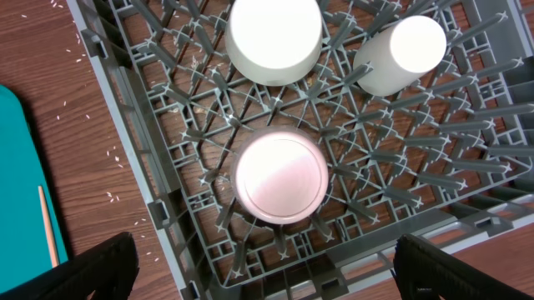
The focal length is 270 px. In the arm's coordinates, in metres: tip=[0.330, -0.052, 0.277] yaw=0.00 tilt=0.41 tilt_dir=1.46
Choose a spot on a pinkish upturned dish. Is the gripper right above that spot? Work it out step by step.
Pinkish upturned dish: pixel (282, 177)
Spot straight below the gripper: (256, 178)
Error right in the picture ≈ 0.027 m
Error up in the picture ≈ 0.001 m
Picture right, in the arm's axes = (cos(yaw), sin(yaw)) = (cos(0.00), sin(0.00)) = (1.000, 0.000)
Picture up, in the arm's axes = (-sin(yaw), cos(yaw)) = (0.000, 1.000)
Move = error right * picture right + error up * picture up = 0.027 * (1.000, 0.000) + 0.001 * (0.000, 1.000) = (0.027, 0.001) m
Goal = tip + move = (0.330, -0.052) + (0.027, 0.001) = (0.357, -0.051) m
Length of the move = sqrt(0.027^2 + 0.001^2) = 0.027 m
Lined up (within 0.02 m)? 0.027 >= 0.02, so no
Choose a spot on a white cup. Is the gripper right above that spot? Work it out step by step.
White cup: pixel (400, 50)
Spot straight below the gripper: (256, 178)
Error right in the picture ≈ 0.139 m
Error up in the picture ≈ 0.127 m
Picture right, in the arm's axes = (cos(yaw), sin(yaw)) = (cos(0.00), sin(0.00)) = (1.000, 0.000)
Picture up, in the arm's axes = (-sin(yaw), cos(yaw)) = (0.000, 1.000)
Move = error right * picture right + error up * picture up = 0.139 * (1.000, 0.000) + 0.127 * (0.000, 1.000) = (0.139, 0.127) m
Goal = tip + move = (0.330, -0.052) + (0.139, 0.127) = (0.469, 0.075) m
Length of the move = sqrt(0.139^2 + 0.127^2) = 0.188 m
Lined up (within 0.02 m)? 0.188 >= 0.02, so no
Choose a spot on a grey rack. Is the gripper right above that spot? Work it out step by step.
Grey rack: pixel (167, 207)
Spot straight below the gripper: (256, 178)
Error right in the picture ≈ -0.100 m
Error up in the picture ≈ -0.037 m
Picture right, in the arm's axes = (cos(yaw), sin(yaw)) = (cos(0.00), sin(0.00)) = (1.000, 0.000)
Picture up, in the arm's axes = (-sin(yaw), cos(yaw)) = (0.000, 1.000)
Move = error right * picture right + error up * picture up = -0.100 * (1.000, 0.000) + (-0.037) * (0.000, 1.000) = (-0.100, -0.037) m
Goal = tip + move = (0.330, -0.052) + (-0.100, -0.037) = (0.230, -0.089) m
Length of the move = sqrt((-0.100)^2 + (-0.037)^2) = 0.107 m
Lined up (within 0.02 m)? 0.107 >= 0.02, so no
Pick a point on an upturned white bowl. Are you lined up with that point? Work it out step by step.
Upturned white bowl: pixel (275, 37)
Spot straight below the gripper: (256, 178)
Error right in the picture ≈ 0.019 m
Error up in the picture ≈ 0.146 m
Picture right, in the arm's axes = (cos(yaw), sin(yaw)) = (cos(0.00), sin(0.00)) = (1.000, 0.000)
Picture up, in the arm's axes = (-sin(yaw), cos(yaw)) = (0.000, 1.000)
Move = error right * picture right + error up * picture up = 0.019 * (1.000, 0.000) + 0.146 * (0.000, 1.000) = (0.019, 0.146) m
Goal = tip + move = (0.330, -0.052) + (0.019, 0.146) = (0.349, 0.094) m
Length of the move = sqrt(0.019^2 + 0.146^2) = 0.147 m
Lined up (within 0.02 m)? 0.147 >= 0.02, so no
